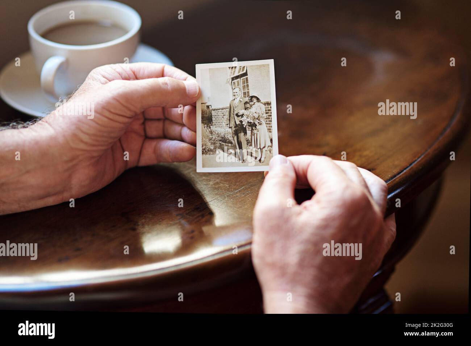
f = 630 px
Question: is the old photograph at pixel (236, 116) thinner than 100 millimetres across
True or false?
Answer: true

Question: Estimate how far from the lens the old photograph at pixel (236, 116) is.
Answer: Somewhere near 18.7 inches.

